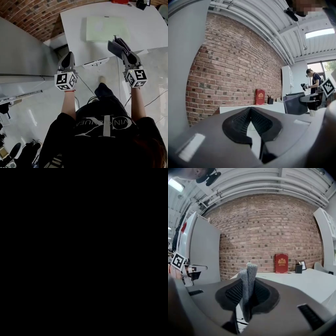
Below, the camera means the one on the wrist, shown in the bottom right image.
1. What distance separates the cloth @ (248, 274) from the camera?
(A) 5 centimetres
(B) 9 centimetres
B
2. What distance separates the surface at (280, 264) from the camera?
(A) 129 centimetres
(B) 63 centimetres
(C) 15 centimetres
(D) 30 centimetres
B
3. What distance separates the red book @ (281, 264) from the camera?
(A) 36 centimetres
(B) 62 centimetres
B
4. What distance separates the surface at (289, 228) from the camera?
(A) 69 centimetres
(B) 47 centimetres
A
